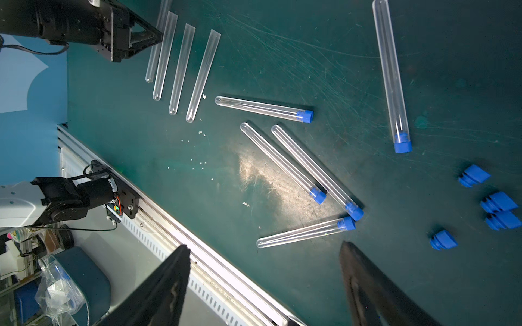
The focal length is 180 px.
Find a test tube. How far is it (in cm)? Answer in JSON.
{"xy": [280, 160], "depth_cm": 27.8}
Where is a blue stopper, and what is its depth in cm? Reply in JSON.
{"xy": [443, 241], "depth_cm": 20.0}
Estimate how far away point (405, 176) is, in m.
0.216
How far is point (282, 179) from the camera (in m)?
0.282
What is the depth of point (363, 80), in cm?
21.9
